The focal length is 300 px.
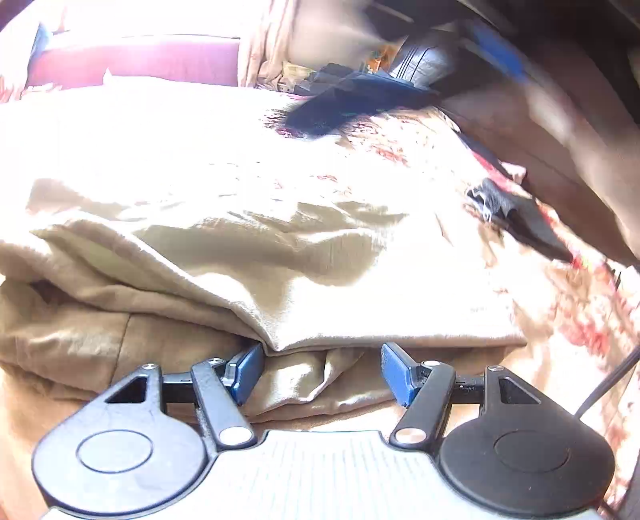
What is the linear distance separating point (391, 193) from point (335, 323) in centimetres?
34.6

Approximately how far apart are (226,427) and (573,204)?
1.030 m

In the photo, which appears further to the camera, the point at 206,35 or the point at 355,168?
the point at 206,35

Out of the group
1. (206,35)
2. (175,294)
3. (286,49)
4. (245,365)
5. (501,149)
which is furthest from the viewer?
(286,49)

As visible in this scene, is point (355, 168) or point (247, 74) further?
point (247, 74)

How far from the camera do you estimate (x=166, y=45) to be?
1309 mm

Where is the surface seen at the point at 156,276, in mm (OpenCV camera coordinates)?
(-77, -1, 124)

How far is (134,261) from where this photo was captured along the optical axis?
12.0cm

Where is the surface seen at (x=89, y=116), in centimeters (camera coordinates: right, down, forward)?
(-49.1, -34.0, 41.2)

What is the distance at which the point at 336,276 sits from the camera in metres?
0.186

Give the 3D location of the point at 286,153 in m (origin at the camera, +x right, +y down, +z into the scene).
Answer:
(-0.058, -0.203, 0.457)

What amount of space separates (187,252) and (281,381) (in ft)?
0.279

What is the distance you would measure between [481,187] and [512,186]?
0.642 ft

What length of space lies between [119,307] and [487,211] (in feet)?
1.865

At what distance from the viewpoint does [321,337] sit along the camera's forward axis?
140 millimetres

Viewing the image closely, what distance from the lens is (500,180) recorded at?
65.1 centimetres

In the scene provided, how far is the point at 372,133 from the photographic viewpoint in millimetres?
739

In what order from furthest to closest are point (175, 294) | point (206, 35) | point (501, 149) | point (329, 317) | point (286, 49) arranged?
point (286, 49) > point (206, 35) > point (501, 149) > point (329, 317) > point (175, 294)

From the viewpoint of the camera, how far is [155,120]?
1.449 ft

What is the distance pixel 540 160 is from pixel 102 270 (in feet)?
3.611

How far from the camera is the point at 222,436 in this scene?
0.058 metres

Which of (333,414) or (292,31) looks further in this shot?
(292,31)

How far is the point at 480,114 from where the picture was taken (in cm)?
90.5
